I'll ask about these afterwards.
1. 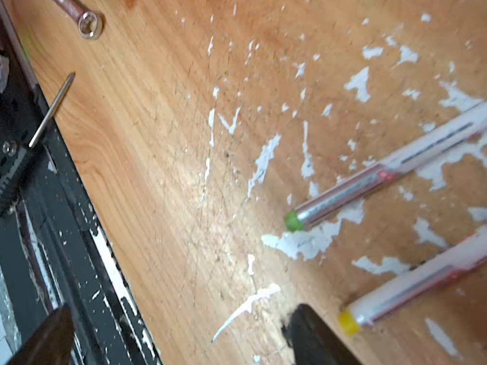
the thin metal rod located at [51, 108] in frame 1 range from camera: 10.0 in.
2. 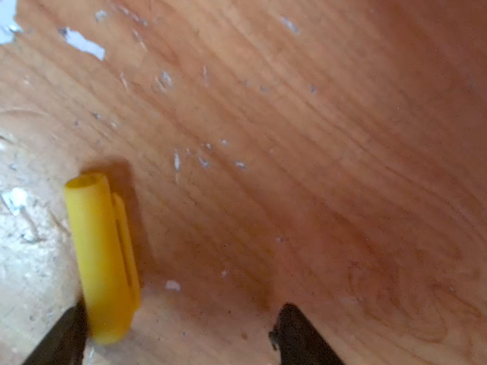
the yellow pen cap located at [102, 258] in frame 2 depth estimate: 3.2 in.
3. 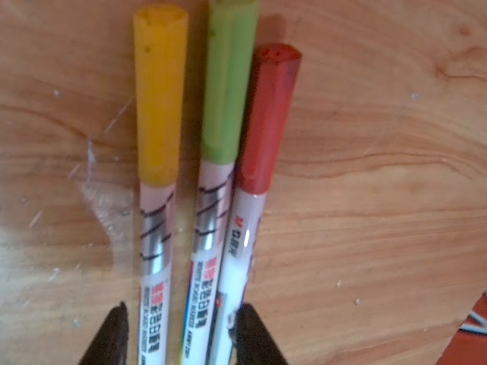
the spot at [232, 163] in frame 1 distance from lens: 8.0 in.
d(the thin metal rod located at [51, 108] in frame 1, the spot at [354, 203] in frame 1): 9.6 in.
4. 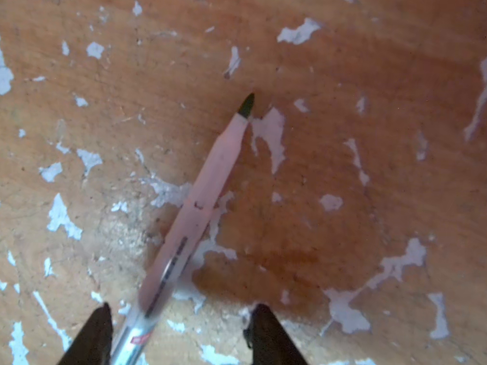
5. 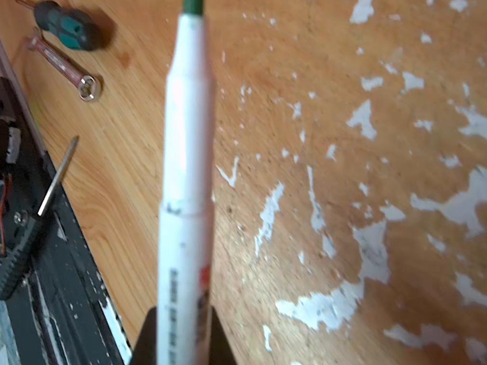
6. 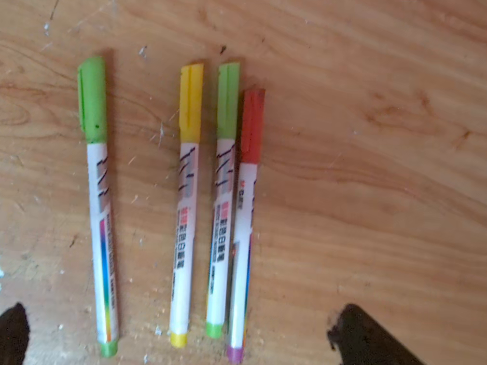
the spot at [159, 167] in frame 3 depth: 3.1 in.
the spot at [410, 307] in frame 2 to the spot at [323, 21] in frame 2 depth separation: 1.6 in.
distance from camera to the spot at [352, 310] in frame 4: 4.8 in.
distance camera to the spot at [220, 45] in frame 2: 3.1 in.
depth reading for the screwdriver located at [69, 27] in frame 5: 9.4 in.
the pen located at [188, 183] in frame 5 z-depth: 2.1 in.
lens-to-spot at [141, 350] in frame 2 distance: 4.1 in.
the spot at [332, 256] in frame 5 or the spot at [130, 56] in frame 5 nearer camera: The spot at [332, 256] in frame 5.
